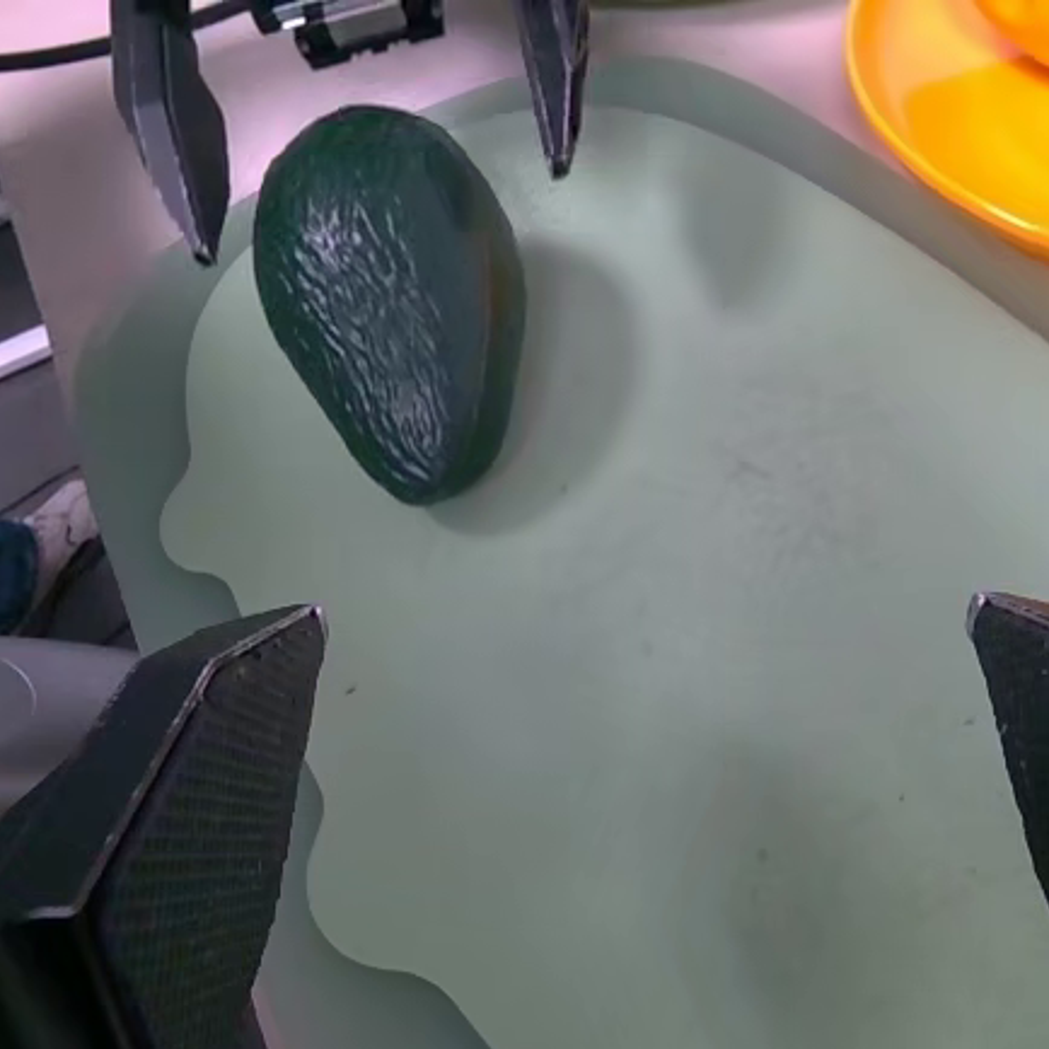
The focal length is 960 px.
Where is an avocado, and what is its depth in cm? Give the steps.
Position in the image: (385, 242)
Edge pixels: (298, 136), (502, 442)
Apparent size = √((502 - 298)² + (442 - 136)²) = 368 px
Actual size ≈ 7.9 cm
Depth = focal length × actual size / apparent size = 960 × 7.9 / 368 = 20.6 cm
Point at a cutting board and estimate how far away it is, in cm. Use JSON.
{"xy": [653, 760], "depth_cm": 17.2}
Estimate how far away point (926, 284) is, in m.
0.219
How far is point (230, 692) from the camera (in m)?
0.076
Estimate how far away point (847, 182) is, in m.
0.243
